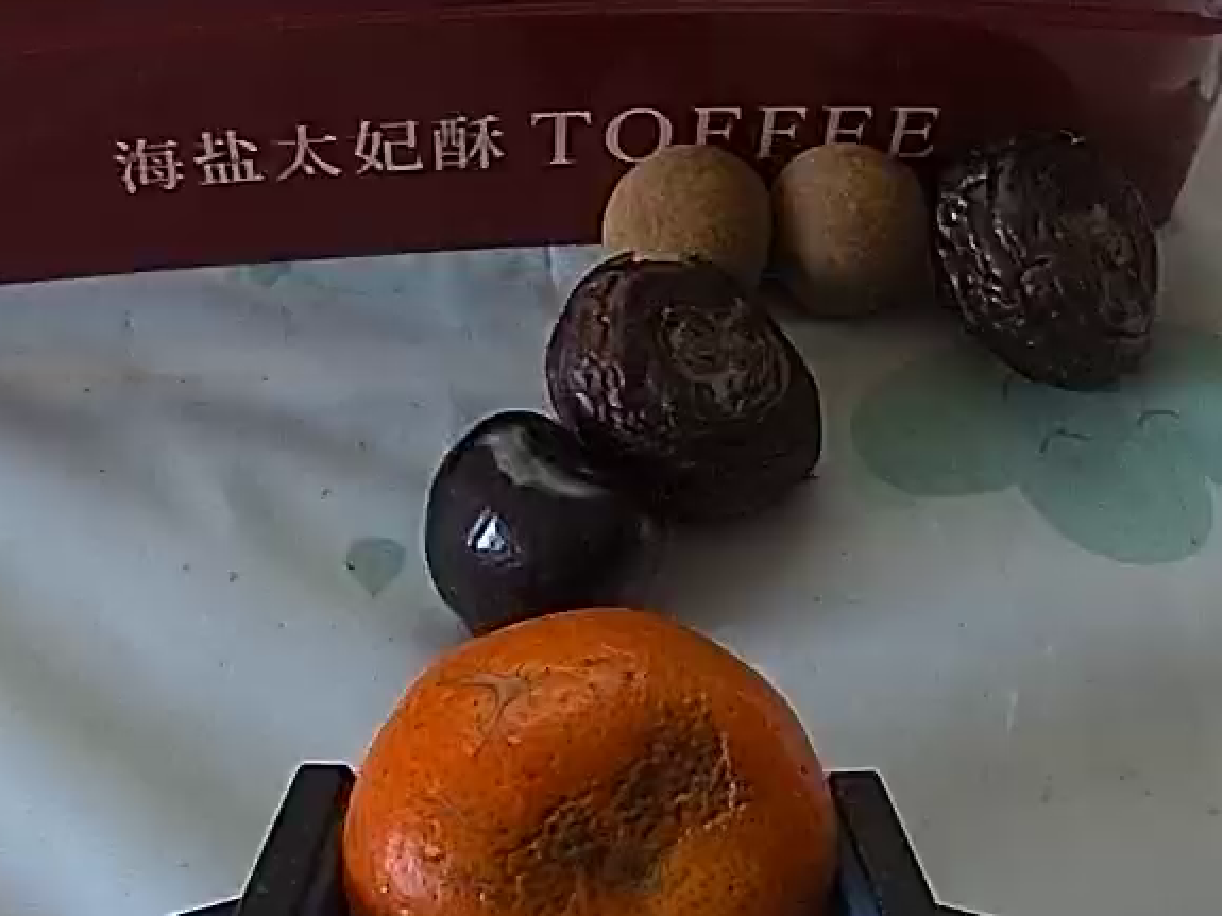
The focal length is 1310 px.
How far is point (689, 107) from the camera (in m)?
0.180
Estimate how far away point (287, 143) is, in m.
0.177
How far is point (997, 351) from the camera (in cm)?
17.5
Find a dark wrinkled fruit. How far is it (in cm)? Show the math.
Pixel: (676, 379)
Opposite edges: (580, 282), (788, 489)
Size in the image = sqrt((788 - 580)^2 + (489 - 282)^2) = 293 px
Physical size ≈ 3.6 cm
Distance = focal length * physical size / size in the image = 1310 * 3.6 / 293 = 16.1 cm
